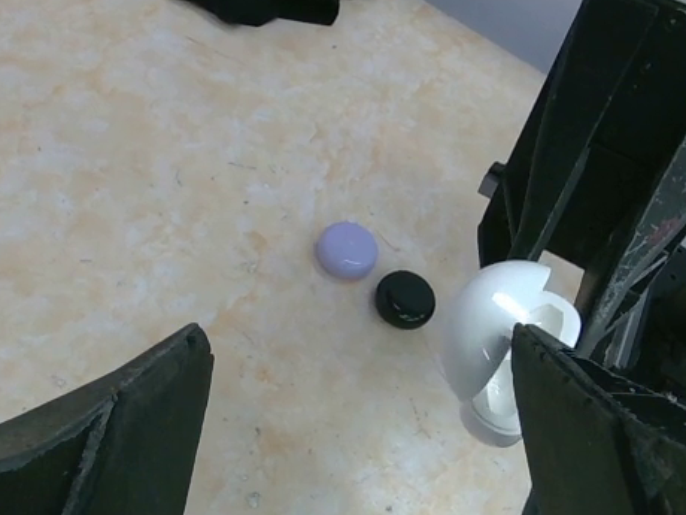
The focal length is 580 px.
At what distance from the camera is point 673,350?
19.63 inches

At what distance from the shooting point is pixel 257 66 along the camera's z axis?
22.82 inches

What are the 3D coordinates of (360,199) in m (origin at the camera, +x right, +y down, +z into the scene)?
(0.015, -0.052, 0.522)

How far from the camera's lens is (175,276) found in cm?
43.5

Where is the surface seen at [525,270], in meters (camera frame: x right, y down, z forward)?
(0.051, 0.004, 0.161)

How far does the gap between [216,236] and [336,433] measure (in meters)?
0.178

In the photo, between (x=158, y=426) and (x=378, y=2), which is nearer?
(x=158, y=426)

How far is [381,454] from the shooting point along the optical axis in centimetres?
40.2

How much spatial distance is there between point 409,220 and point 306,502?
0.257 meters

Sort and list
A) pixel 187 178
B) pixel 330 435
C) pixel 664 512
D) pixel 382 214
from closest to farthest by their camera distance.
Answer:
1. pixel 664 512
2. pixel 330 435
3. pixel 187 178
4. pixel 382 214

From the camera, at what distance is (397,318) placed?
1.470 ft

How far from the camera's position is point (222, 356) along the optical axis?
412 mm

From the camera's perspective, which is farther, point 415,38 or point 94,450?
point 415,38

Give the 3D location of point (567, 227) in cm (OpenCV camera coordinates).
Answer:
(8.9, -1.2, 22.7)

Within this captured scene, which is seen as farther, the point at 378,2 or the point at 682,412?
the point at 378,2

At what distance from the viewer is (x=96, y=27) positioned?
21.72 inches

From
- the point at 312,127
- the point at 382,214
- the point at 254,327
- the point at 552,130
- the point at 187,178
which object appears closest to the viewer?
the point at 552,130

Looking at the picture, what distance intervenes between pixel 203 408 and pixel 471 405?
0.071 meters

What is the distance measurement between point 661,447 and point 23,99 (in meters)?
0.536

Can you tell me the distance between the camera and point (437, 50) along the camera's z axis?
0.674 meters

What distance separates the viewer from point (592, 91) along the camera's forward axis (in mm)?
185

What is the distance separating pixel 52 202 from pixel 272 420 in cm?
23.3

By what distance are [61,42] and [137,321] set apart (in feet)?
0.952
